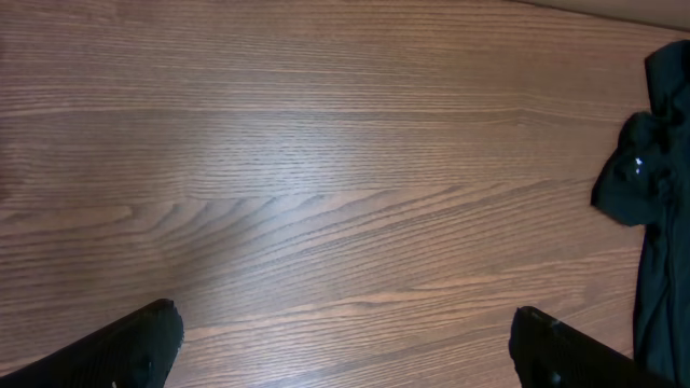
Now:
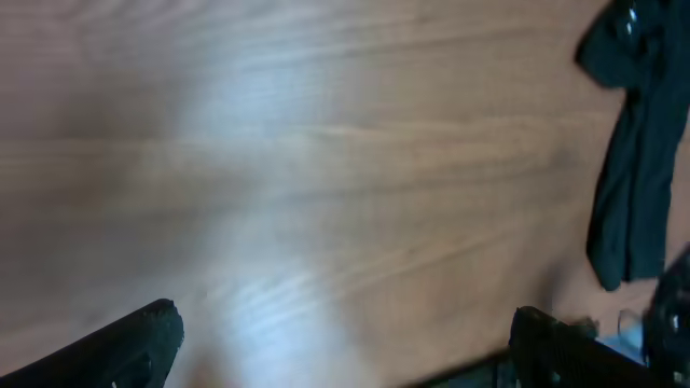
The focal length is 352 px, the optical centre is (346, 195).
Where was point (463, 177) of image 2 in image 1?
[499, 324]
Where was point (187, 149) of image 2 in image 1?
[247, 324]
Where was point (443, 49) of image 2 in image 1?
[473, 209]
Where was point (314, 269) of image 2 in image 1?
out of view
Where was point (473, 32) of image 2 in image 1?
[498, 192]
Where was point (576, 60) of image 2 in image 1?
[593, 204]
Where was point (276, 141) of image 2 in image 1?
[326, 309]
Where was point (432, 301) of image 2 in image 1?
out of view
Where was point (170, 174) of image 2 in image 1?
[231, 349]
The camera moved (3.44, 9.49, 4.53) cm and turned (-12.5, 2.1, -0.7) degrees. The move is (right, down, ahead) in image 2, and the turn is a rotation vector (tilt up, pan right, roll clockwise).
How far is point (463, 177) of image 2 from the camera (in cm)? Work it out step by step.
Same point in image 1: (499, 324)
Lens distortion: small
With the camera's turn undone = (499, 324) rotated by (12.5, -2.1, 0.7) degrees = (475, 243)
Parallax in y = 243 - 177 = 66 px
Pixels from centre = 243 - 195 = 48 px
Depth = (focal length * move down - pixels from centre * move ahead) / parallax = (352 * 9.49 - 48 * 4.53) / 66 = (3340.48 - 217.44) / 66 = 3123.04 / 66 = 47.3 cm
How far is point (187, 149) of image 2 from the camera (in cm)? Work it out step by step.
Same point in image 1: (247, 324)
Lens distortion: small
With the camera's turn undone = (247, 324) rotated by (12.5, -2.1, 0.7) degrees = (237, 242)
Parallax in y = 242 - 149 = 93 px
Pixels from centre = 242 - 195 = 47 px
Depth = (focal length * move down - pixels from centre * move ahead) / parallax = (352 * 9.49 - 47 * 4.53) / 93 = (3340.48 - 212.91) / 93 = 3127.57 / 93 = 33.6 cm
